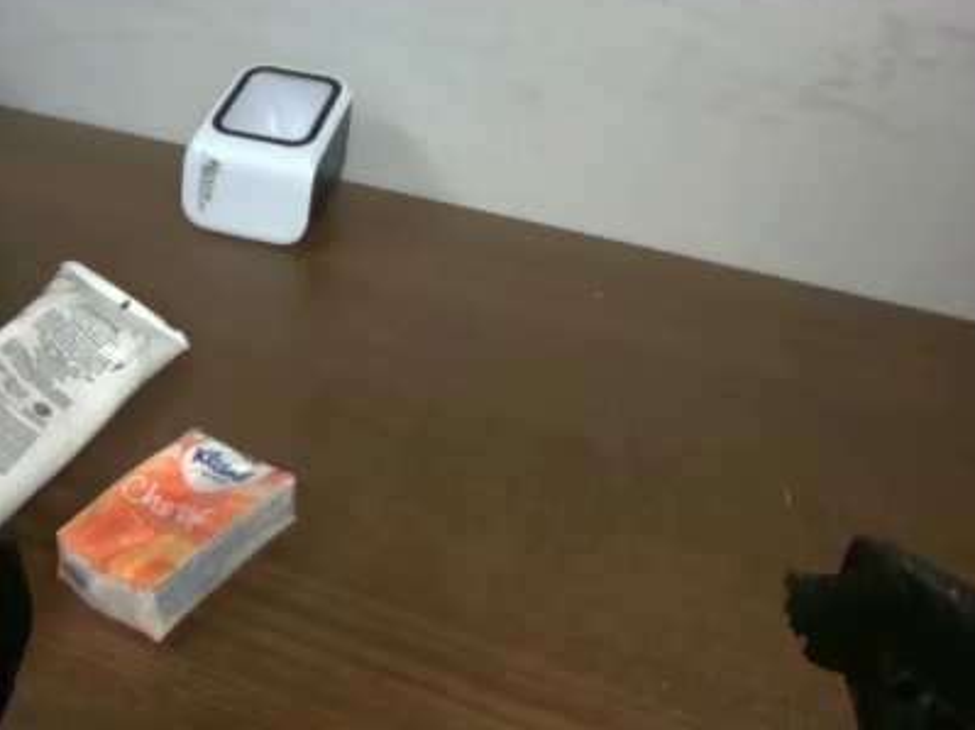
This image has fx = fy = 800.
Prompt: How far laterally do the gripper fingers have to travel to be aligned with the orange tissue pack?
[A] right 8.9 centimeters
[B] left 8.9 centimeters
Response: B

Prompt: How much does the wrist need to advance for the fingertips to be even with the orange tissue pack?
[A] 9.7 centimeters
[B] 6.3 centimeters
[C] 4.1 centimeters
[D] 14.9 centimeters
Response: D

